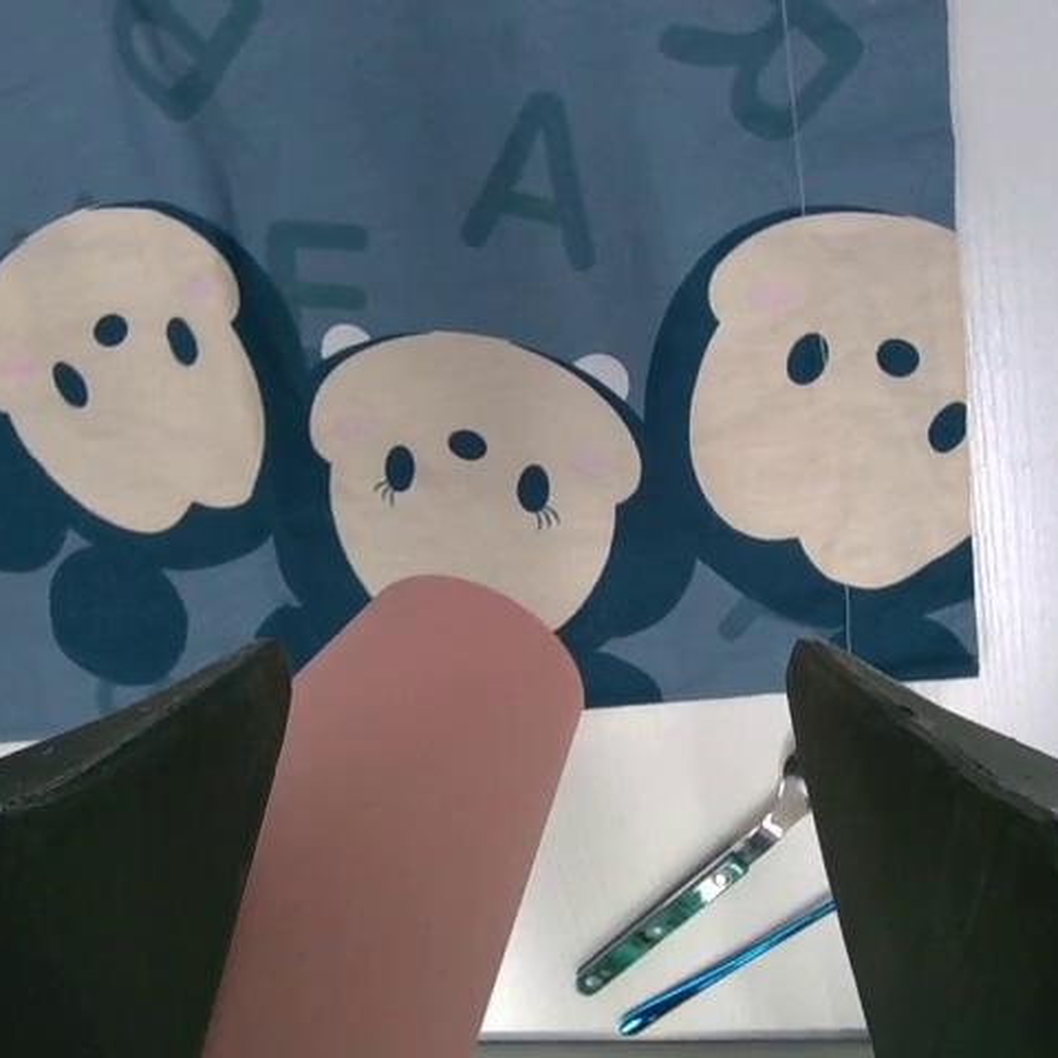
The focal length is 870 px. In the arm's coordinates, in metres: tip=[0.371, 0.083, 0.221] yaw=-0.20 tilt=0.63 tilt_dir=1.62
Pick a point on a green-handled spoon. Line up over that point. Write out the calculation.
Green-handled spoon: at (702, 893)
Spot straight below the gripper: (631, 456)
Error right in the image ~ 0.040 m
Error up in the image ~ -0.202 m
Image right, in the arm's axes = (cos(yaw), sin(yaw)) = (cos(-0.20), sin(-0.20)) = (0.980, -0.199)
Image up, in the arm's axes = (-sin(yaw), cos(yaw)) = (0.199, 0.980)
Move = error right * image right + error up * image up = 0.040 * (0.980, -0.199) + (-0.202) * (0.199, 0.980) = (-0.001, -0.206) m
New position = tip + move = (0.371, 0.083) + (-0.001, -0.206) = (0.370, -0.123) m
Length of the move = sqrt((-0.001)**2 + (-0.206)**2) = 0.206 m
Lined up before moving (within 0.02 m)? 0.206 >= 0.02, so no
